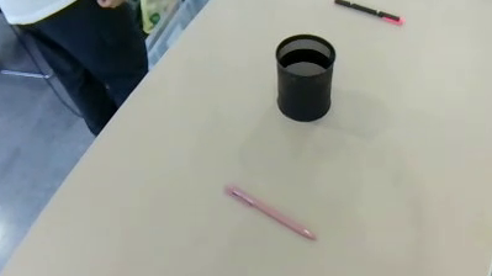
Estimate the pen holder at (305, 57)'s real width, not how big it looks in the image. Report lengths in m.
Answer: around 0.073 metres
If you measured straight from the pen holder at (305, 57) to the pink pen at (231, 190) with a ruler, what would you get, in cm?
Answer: around 22.3 centimetres
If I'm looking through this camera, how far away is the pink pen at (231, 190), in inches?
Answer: around 24.0 inches
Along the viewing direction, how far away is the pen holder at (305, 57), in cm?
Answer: around 62.1 centimetres
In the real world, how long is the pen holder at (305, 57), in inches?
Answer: around 5.0 inches
